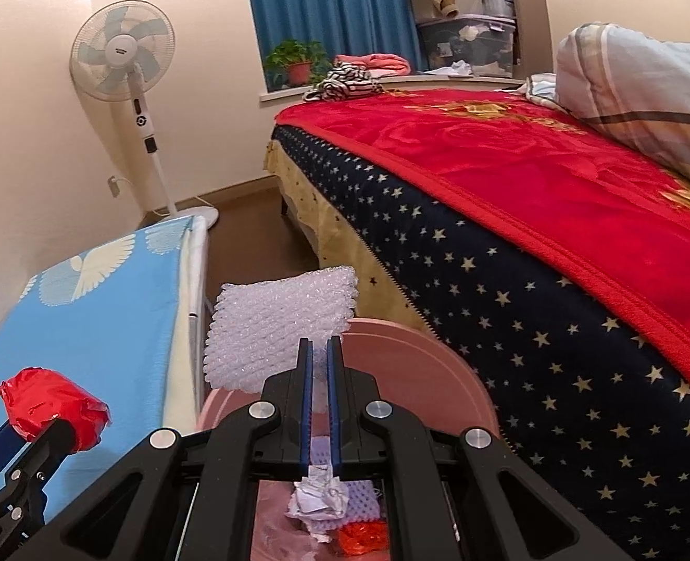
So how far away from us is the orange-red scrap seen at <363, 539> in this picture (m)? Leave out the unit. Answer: 0.269
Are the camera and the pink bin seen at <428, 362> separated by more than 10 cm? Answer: yes
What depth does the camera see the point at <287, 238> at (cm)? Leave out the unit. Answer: 120.3
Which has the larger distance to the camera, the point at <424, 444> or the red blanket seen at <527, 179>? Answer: red blanket seen at <527, 179>
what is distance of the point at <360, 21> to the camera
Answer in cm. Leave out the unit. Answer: 171.8
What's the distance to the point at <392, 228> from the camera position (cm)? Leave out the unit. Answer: 33.1
